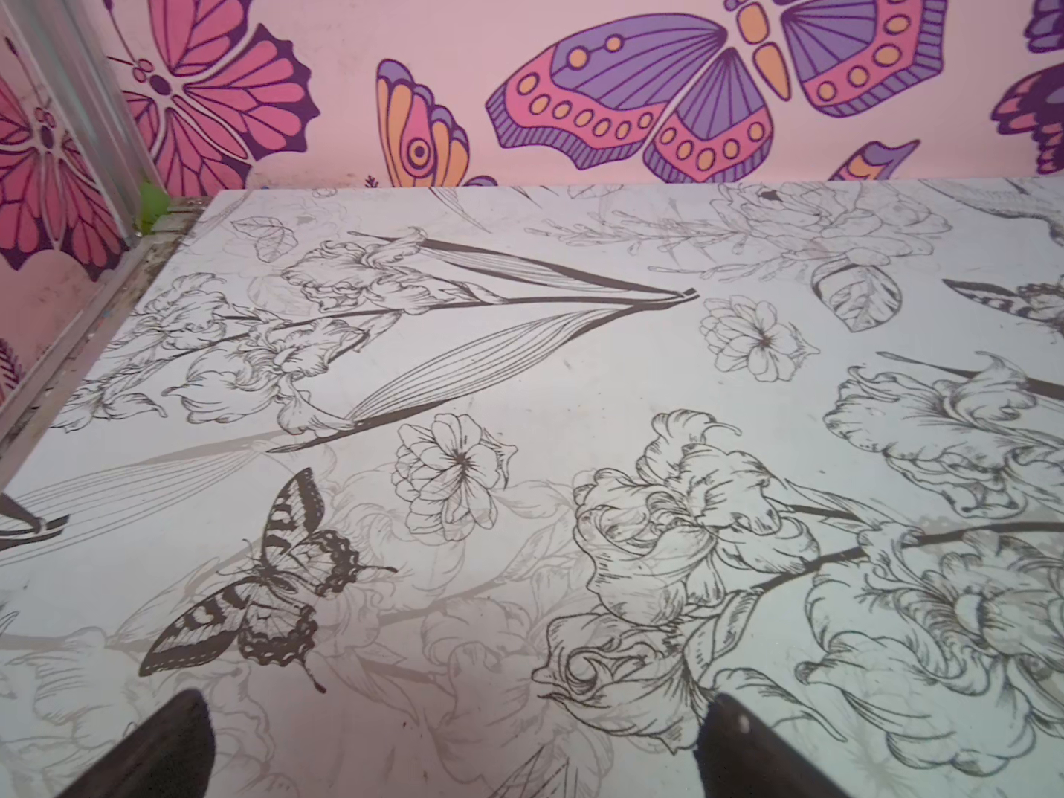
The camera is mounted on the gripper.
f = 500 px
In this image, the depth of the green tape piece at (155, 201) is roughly 17in.
